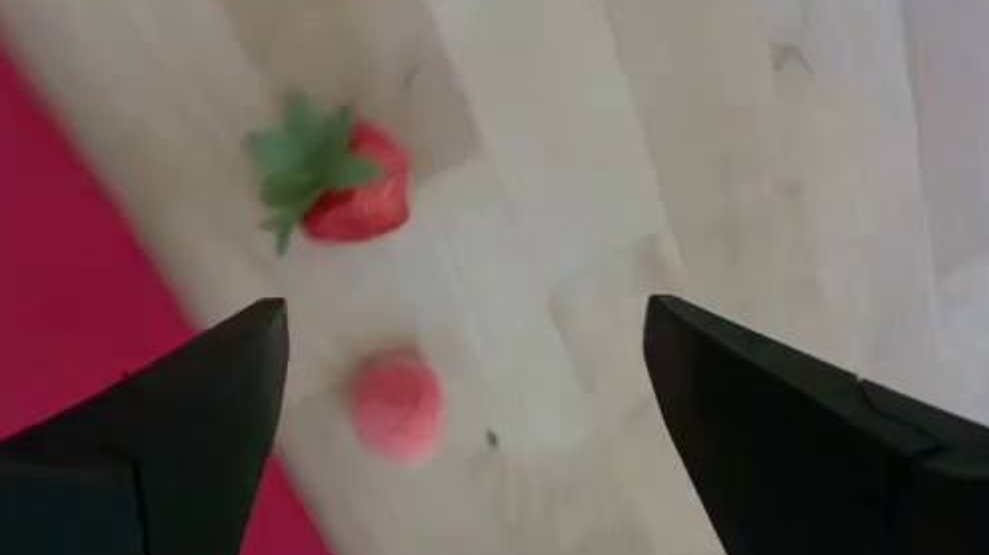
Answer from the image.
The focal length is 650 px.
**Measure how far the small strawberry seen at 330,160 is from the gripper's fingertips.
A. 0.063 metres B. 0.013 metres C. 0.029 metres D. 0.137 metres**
A. 0.063 metres

